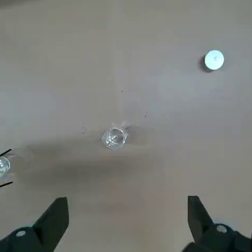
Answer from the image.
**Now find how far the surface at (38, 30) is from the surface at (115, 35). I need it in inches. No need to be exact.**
Approx. 9 inches

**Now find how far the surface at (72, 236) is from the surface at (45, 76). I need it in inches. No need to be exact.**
Approx. 20 inches

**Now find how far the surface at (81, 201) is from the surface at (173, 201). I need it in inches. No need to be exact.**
Approx. 11 inches

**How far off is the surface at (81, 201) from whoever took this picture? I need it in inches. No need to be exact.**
Approx. 26 inches

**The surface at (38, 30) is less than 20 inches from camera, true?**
Nope

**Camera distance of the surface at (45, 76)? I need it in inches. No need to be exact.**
Approx. 25 inches

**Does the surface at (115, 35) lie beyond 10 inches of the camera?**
Yep

